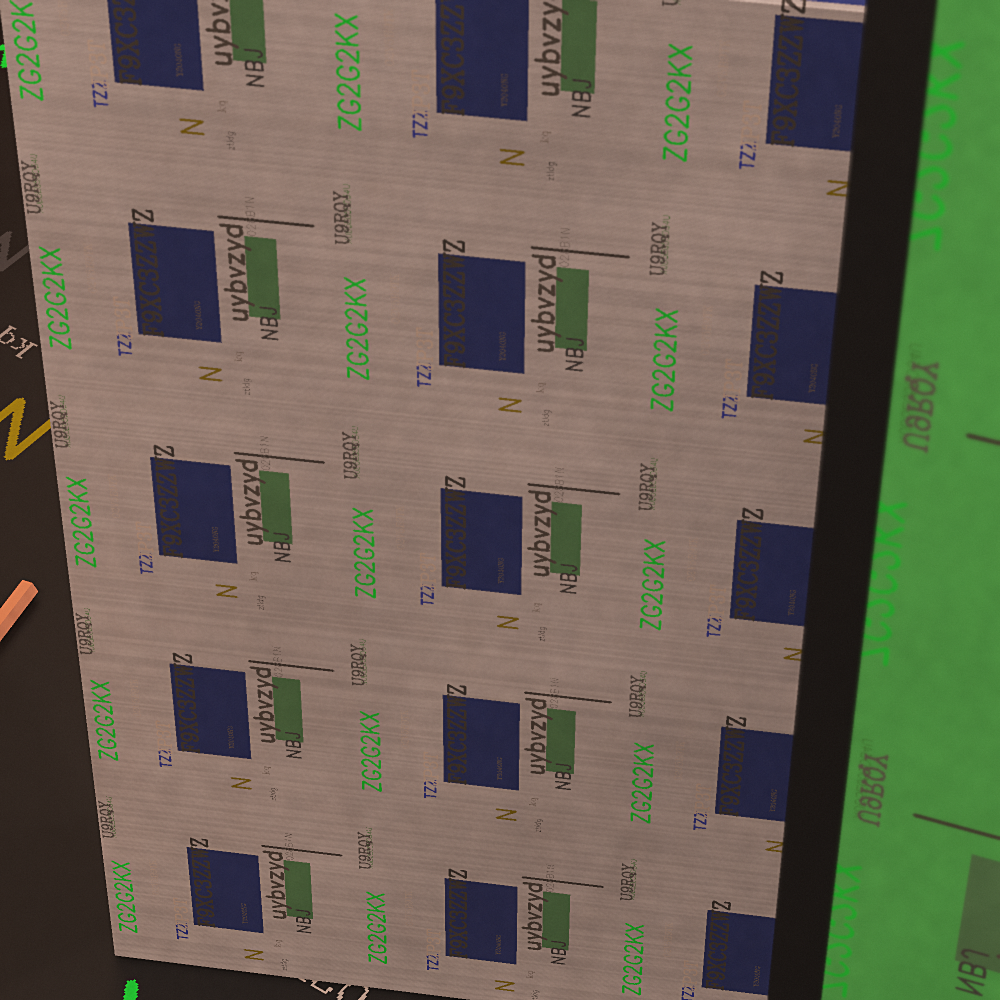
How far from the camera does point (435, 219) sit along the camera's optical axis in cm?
60.3

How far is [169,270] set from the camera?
62.1cm

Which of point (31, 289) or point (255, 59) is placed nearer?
point (255, 59)

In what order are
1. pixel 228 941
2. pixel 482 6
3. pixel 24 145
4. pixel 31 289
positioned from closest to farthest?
pixel 482 6, pixel 24 145, pixel 228 941, pixel 31 289

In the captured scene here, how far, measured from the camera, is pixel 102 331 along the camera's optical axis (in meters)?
0.635

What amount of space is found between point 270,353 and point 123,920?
0.619 ft

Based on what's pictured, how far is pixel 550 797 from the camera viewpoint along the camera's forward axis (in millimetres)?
708

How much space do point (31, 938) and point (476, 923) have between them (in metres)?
0.115

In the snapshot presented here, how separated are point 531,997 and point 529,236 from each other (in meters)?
0.229

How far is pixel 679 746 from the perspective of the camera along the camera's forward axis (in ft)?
2.264

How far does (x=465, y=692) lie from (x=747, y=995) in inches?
4.46

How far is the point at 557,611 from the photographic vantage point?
66.8cm

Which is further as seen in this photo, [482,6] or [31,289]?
[31,289]

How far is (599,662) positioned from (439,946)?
10.7 centimetres

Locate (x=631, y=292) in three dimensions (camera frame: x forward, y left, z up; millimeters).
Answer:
(607, -25, 40)

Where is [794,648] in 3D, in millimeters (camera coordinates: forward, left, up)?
(665, -62, -31)

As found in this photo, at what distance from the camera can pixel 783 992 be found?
0.514 metres

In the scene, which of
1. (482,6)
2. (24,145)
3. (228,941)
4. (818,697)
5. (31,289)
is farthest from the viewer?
(31,289)

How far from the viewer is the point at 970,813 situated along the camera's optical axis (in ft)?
1.545

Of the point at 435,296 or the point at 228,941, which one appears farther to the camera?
the point at 228,941

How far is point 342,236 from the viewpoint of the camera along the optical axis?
60.9 centimetres

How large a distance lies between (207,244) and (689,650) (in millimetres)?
138

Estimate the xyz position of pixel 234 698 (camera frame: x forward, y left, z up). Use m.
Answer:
(0.702, 0.059, -0.044)
